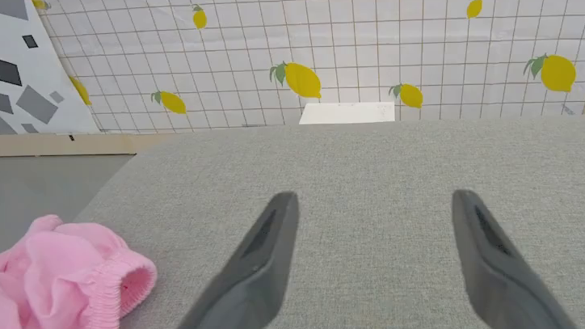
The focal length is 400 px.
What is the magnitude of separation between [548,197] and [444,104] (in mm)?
623

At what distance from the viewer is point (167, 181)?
0.40 m

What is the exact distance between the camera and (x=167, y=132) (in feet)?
3.45

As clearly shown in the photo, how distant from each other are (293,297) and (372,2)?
676mm

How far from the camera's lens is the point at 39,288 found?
0.26 m

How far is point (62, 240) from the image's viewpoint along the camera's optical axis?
0.947 feet

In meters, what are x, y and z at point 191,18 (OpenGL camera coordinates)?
(-0.204, 0.301, -0.876)

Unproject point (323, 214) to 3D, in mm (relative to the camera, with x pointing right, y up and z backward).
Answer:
(24, -39, -311)

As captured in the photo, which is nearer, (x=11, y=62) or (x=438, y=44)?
(x=438, y=44)

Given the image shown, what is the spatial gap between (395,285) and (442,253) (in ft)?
0.14

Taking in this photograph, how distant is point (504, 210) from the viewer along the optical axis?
27.5 cm

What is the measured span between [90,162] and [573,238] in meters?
1.14

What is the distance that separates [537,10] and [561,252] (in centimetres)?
66.3

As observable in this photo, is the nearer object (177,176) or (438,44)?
(177,176)

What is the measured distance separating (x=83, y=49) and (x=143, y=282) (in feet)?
2.79

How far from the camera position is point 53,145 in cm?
115.6

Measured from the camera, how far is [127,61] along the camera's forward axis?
0.96m

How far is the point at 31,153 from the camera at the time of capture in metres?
1.19

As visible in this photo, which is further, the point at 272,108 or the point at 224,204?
the point at 272,108

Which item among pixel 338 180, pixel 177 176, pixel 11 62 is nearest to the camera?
pixel 338 180

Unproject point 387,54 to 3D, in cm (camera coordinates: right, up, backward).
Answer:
(19.8, 23.2, -82.8)

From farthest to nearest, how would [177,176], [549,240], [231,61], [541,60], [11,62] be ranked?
1. [11,62]
2. [231,61]
3. [541,60]
4. [177,176]
5. [549,240]

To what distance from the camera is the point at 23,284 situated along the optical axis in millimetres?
265
